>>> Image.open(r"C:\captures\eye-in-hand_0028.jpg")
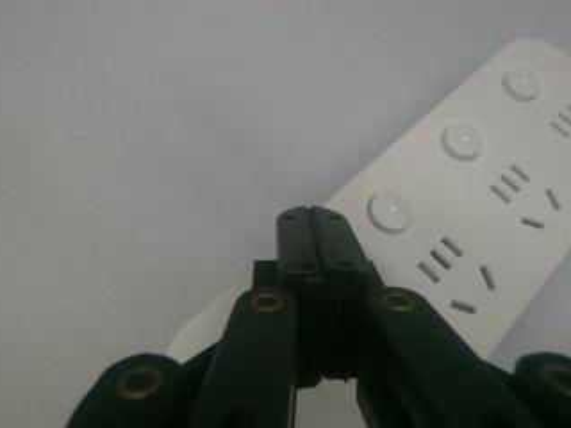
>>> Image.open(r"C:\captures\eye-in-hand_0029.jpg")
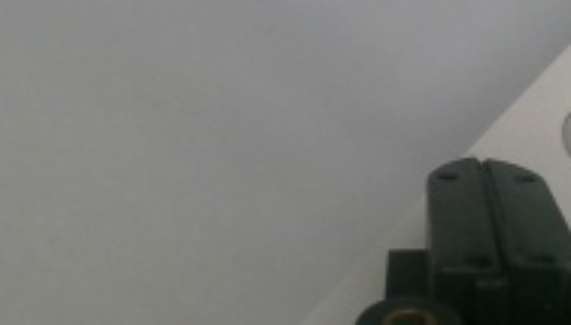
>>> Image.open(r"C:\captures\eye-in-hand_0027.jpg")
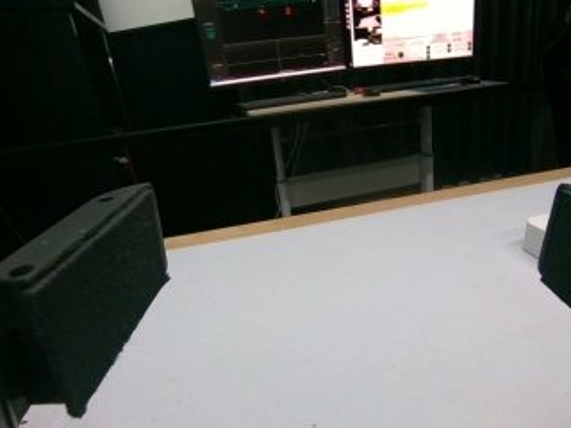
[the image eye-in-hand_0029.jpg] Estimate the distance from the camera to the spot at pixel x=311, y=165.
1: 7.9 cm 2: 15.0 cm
2
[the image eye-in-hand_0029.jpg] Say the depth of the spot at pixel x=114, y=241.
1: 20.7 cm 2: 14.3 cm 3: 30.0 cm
2
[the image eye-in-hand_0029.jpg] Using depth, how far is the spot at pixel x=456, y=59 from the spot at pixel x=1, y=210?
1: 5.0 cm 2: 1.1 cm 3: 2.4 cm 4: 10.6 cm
4
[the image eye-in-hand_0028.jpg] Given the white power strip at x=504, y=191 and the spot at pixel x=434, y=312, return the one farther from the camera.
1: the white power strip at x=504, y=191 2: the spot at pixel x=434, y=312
1
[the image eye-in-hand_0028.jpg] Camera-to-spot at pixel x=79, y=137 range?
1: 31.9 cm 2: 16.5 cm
2
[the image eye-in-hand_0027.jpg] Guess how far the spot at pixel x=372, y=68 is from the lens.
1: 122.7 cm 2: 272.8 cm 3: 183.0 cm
3
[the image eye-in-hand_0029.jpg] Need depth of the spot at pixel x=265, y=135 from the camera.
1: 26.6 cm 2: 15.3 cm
2
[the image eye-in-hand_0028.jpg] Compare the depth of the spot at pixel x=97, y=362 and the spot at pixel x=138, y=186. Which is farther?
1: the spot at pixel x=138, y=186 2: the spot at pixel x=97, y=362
1
